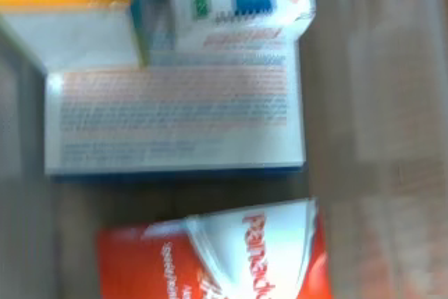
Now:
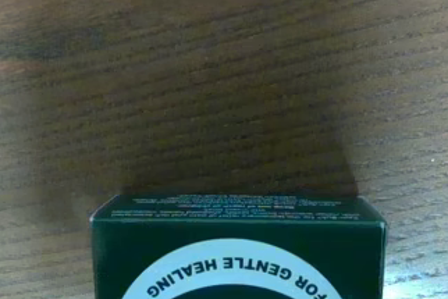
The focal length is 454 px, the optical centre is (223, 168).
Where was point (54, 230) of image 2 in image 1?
out of view
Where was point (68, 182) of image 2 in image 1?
out of view
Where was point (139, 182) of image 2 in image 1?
out of view
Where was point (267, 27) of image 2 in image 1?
out of view
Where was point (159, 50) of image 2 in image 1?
out of view
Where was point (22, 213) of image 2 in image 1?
out of view
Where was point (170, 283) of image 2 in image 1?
out of view
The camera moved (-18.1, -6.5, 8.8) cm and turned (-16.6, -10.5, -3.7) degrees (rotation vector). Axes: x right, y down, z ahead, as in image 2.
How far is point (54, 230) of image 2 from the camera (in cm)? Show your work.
Match in image 1: out of view, so can't triangulate
Estimated depth ≈ 12.4 cm
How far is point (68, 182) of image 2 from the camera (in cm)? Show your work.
Match in image 1: out of view, so can't triangulate
Estimated depth ≈ 12.1 cm
